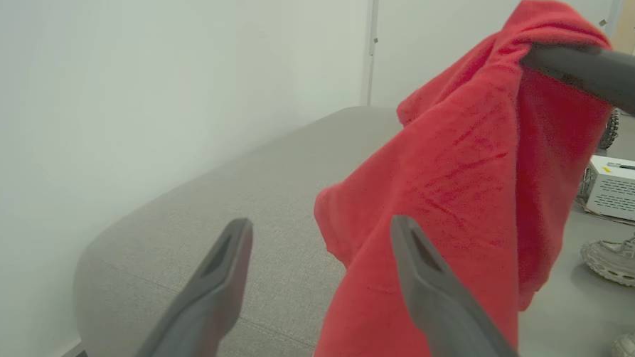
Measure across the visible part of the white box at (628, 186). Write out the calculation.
Actual size ≈ 20.0 cm
Endpoints: (621, 218), (634, 161)
Size in pixels = √((634 - 621)² + (218 - 161)²) = 58 px
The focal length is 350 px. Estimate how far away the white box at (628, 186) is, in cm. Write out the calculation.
Depth = focal length · actual size / size in pixels = 350 · 20.0 / 58 = 120.7 cm
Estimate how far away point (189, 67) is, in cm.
75.5
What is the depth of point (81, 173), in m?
0.596
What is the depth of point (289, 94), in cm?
116.4
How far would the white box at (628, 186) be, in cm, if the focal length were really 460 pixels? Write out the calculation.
Depth = focal length · actual size / size in pixels = 460 · 20.0 / 58 = 158.6 cm
